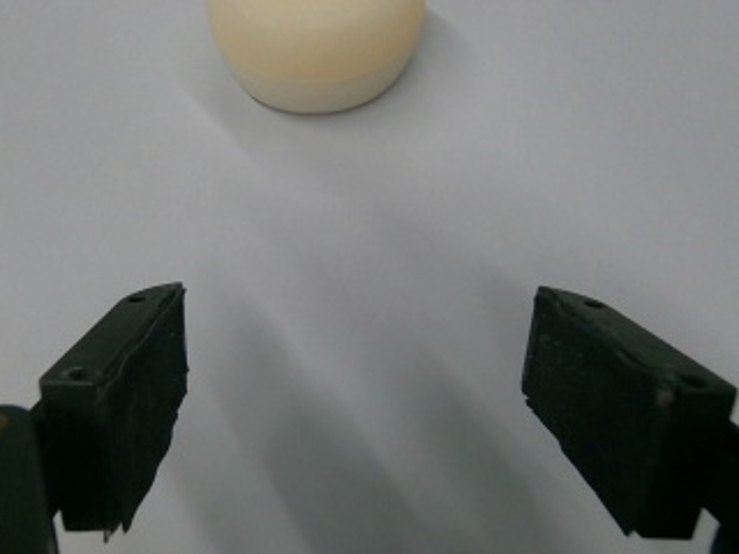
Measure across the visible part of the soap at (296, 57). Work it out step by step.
True size ≈ 5.4 cm
Endpoints: (225, 57), (409, 57)
Apparent size = 409 - 225 = 184 px
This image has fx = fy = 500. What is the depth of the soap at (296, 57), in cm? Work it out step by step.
Depth = focal length * true size / apparent size = 500 * 5.4 / 184 = 14.7 cm
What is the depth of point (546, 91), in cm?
15.8
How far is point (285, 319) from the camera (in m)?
0.135
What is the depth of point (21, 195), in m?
0.158
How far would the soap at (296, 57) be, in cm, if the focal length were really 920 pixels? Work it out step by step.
Depth = focal length * true size / apparent size = 920 * 5.4 / 184 = 27.0 cm
